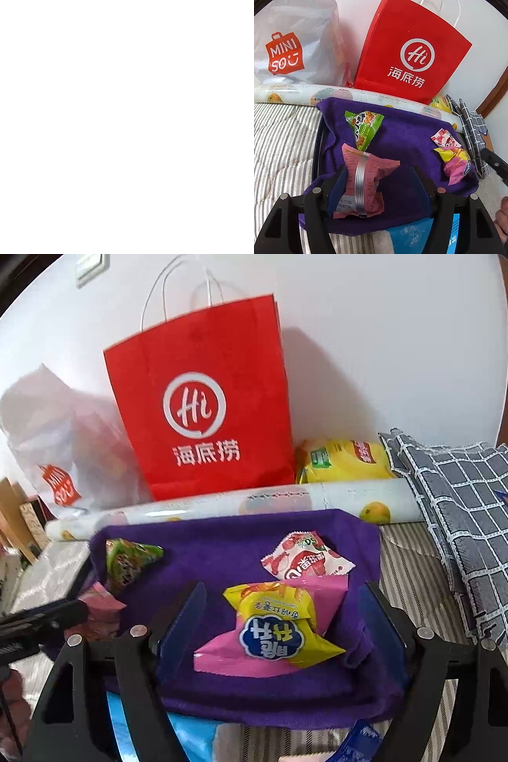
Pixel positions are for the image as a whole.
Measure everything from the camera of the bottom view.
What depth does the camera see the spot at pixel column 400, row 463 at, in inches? Roughly 11.8 in.
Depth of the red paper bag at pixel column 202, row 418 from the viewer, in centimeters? 27.7 cm from the camera.
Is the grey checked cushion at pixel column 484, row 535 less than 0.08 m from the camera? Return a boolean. False
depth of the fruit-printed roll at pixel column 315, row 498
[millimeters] The camera is 269 mm from the fruit-printed roll at pixel column 315, row 498.
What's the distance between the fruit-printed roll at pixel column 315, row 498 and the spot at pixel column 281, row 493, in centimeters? Estimated: 4.1 cm.
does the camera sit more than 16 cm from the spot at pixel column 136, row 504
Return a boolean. True
